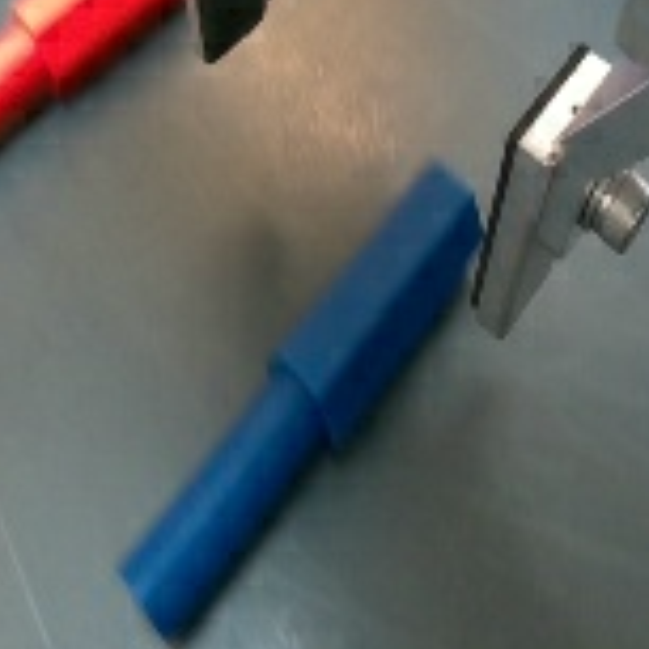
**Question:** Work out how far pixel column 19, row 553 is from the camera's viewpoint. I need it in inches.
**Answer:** That's 5.7 in.

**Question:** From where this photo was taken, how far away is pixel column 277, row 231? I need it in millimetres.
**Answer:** Roughly 177 mm from the viewpoint.

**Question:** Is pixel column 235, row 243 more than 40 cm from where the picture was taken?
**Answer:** no

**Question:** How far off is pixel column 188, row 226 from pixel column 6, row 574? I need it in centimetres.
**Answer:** Best guess: 7.7 cm.

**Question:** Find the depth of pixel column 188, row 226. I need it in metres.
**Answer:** About 0.179 m.

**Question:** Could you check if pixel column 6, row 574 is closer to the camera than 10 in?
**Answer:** yes

